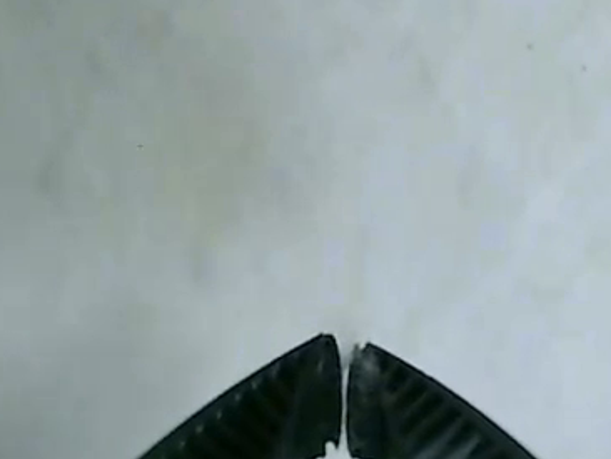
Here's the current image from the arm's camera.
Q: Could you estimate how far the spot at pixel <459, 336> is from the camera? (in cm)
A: 16.7 cm, roughly.
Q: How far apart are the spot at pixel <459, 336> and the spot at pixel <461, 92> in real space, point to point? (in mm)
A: approx 55 mm
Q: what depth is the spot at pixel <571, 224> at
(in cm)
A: That's 16.9 cm.
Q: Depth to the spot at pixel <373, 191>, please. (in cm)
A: Roughly 16.4 cm.
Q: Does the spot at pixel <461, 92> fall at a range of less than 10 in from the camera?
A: yes
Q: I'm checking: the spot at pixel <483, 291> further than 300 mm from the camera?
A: no
